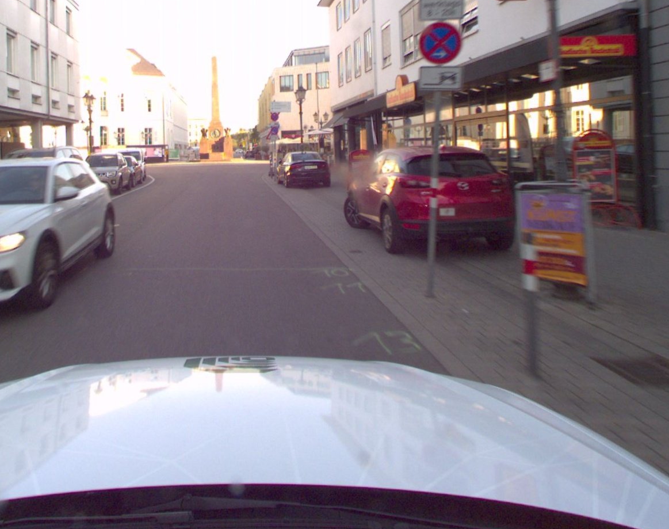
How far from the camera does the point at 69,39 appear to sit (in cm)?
3104

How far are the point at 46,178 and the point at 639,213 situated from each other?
943 cm

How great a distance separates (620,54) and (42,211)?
30.6ft

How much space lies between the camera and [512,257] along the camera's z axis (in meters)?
4.14

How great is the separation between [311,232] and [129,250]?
11.4ft

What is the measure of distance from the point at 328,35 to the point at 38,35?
18.9 meters

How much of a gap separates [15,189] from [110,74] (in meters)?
71.6

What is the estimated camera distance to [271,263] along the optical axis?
24.7 feet

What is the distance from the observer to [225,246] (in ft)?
29.0

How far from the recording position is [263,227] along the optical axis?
35.9 ft

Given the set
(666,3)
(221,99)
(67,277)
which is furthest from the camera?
(221,99)

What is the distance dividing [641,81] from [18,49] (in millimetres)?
25093

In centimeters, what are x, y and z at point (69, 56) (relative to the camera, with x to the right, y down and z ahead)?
(-1677, -1267, 3138)

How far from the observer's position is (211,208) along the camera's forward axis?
46.5ft

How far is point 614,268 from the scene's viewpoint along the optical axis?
7.59m

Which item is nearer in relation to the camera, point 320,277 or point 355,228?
point 320,277

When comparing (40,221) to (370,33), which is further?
(370,33)

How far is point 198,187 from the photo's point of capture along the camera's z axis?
22.5m

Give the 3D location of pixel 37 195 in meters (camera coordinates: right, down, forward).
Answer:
(-3.34, -0.69, 5.75)

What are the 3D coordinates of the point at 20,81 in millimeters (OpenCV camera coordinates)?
(-15196, -8428, 23703)

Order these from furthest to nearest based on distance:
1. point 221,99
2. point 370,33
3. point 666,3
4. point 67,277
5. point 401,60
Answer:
point 221,99, point 370,33, point 401,60, point 666,3, point 67,277

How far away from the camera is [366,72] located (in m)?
27.9
